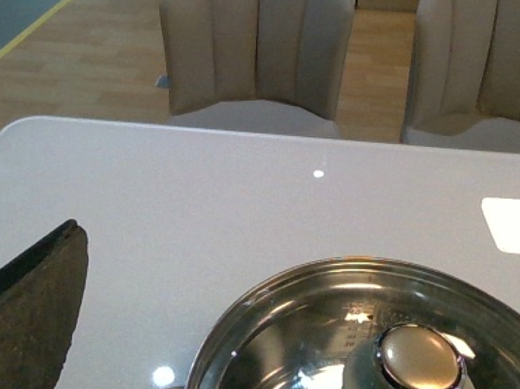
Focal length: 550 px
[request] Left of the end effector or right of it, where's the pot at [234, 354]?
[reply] left
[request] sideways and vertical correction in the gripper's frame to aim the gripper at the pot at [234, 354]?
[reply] left by 2.4 cm, then down by 22.1 cm
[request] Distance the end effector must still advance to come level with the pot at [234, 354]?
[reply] around 14.5 cm
